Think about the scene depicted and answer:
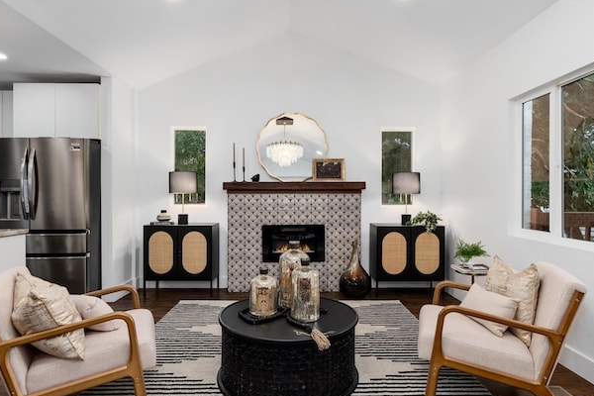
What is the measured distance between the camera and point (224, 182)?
485 cm

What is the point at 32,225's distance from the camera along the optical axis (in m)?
3.89

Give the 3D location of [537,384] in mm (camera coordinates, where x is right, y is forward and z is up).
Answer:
(1294, 1977, -1007)

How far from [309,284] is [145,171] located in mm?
3617

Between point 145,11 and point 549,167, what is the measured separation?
3.87 m

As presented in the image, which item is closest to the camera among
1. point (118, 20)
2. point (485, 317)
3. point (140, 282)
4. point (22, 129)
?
point (485, 317)

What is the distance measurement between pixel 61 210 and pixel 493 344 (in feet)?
13.8

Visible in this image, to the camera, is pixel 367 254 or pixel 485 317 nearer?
pixel 485 317

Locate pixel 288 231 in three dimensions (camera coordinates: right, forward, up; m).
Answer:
(-0.11, 4.91, -0.45)

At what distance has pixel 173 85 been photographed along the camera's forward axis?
16.5 feet

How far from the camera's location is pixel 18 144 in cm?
389

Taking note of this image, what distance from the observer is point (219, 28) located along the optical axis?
167 inches

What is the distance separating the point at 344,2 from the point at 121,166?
10.6 ft

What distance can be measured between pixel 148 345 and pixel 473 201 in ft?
12.1

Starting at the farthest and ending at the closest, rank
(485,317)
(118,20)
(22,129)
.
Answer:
(22,129) > (118,20) > (485,317)

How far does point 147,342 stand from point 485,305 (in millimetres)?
2071

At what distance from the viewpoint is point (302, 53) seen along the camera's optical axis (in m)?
5.10

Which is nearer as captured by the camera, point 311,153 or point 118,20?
point 118,20

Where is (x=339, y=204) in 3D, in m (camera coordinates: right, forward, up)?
(0.56, 4.86, -0.09)

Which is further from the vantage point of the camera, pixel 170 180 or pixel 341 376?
pixel 170 180

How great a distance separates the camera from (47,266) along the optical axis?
394cm

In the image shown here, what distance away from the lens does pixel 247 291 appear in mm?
4752

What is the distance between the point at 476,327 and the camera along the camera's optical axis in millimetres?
2298
